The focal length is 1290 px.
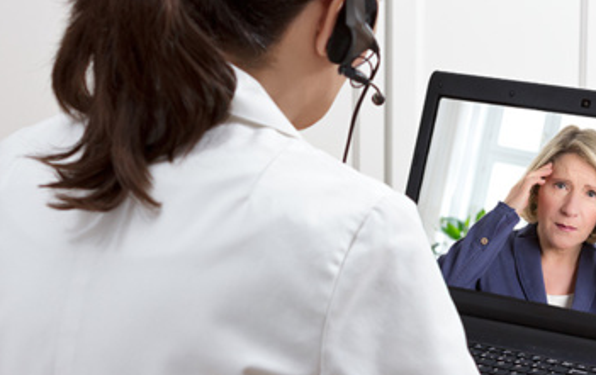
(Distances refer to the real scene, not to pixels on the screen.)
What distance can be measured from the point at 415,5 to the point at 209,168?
1.94 meters

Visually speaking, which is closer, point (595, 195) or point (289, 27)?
point (289, 27)

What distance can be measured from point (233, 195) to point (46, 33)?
2040 mm

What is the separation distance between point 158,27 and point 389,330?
246 mm

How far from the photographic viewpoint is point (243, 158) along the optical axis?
0.84m

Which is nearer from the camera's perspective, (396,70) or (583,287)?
(583,287)

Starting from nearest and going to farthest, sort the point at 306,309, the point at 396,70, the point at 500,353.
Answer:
the point at 306,309
the point at 500,353
the point at 396,70

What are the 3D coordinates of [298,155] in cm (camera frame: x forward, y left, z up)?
(85, 0, 2)

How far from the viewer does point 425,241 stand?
838mm

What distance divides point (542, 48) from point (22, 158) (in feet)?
6.30

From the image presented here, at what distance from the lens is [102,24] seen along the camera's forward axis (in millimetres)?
876

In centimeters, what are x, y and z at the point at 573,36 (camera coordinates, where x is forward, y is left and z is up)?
(271, -59, 32)

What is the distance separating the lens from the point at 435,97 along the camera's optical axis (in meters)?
1.53

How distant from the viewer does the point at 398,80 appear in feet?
9.04

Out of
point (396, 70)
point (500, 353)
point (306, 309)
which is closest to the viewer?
point (306, 309)

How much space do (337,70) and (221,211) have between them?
8.3 inches

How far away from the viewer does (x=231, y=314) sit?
2.65 feet

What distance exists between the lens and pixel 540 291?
4.74ft

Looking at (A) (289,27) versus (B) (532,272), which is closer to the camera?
(A) (289,27)

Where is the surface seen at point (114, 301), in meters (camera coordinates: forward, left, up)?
(0.83, 0.12, -0.07)

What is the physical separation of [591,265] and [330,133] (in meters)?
1.42

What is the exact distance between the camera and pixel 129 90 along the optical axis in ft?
2.80

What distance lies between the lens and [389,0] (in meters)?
2.72
